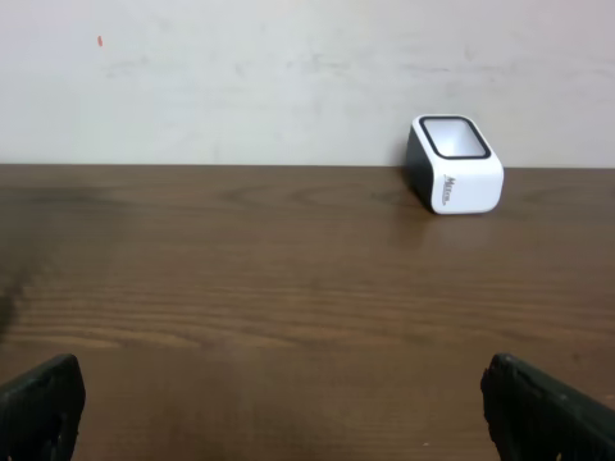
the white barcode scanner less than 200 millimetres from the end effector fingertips No
